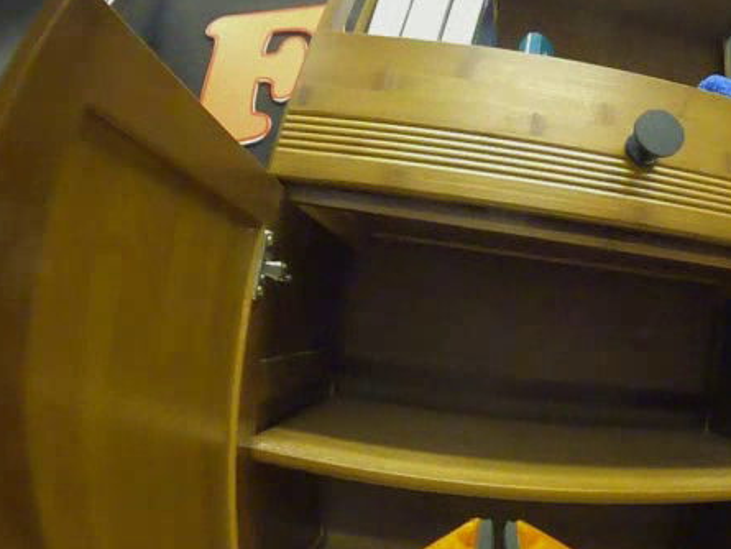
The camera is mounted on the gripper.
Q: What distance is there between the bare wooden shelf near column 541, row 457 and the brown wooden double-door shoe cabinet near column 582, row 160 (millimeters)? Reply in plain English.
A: Close to 302 mm.
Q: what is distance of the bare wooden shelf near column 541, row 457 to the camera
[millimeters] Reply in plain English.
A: Maybe 436 mm.
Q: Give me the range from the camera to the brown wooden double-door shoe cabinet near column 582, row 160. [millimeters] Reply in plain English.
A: Approximately 362 mm.
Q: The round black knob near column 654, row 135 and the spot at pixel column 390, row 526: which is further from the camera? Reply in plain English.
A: That's the spot at pixel column 390, row 526.
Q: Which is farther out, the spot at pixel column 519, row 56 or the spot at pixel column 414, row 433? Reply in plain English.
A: the spot at pixel column 414, row 433
